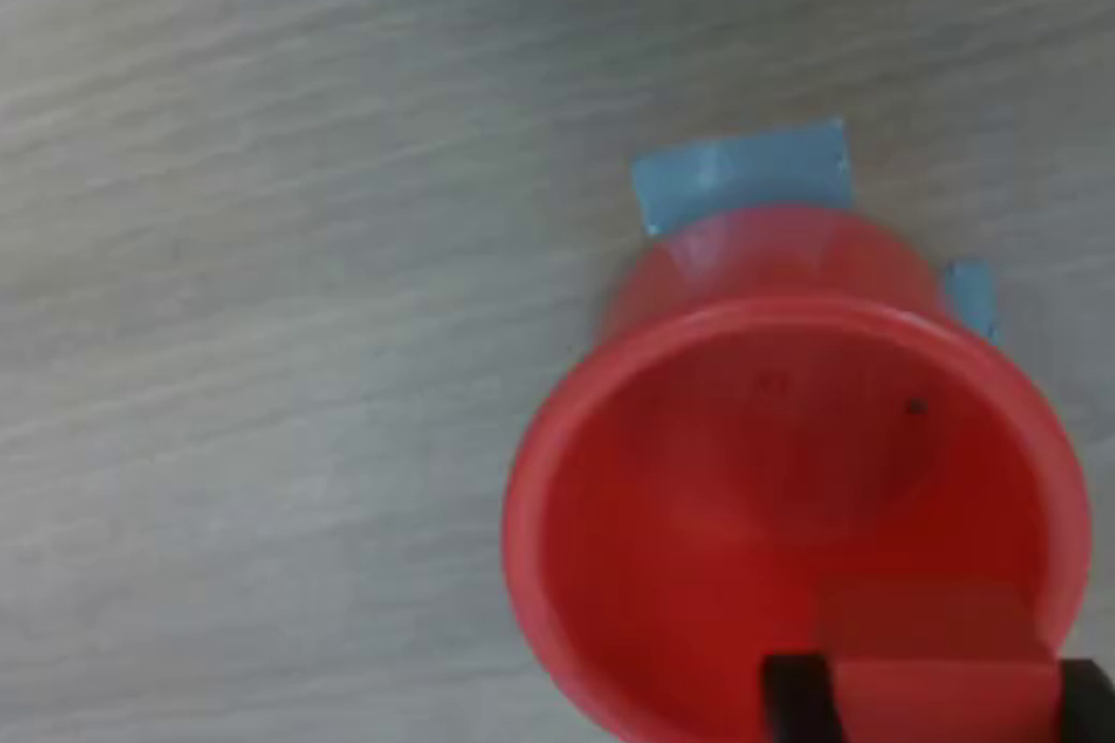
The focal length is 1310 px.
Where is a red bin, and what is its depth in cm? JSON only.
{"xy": [791, 514], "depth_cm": 28.5}
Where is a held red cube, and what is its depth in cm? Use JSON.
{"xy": [942, 673], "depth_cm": 14.2}
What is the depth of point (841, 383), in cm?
27.4
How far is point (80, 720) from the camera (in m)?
0.327
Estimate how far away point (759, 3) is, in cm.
25.5
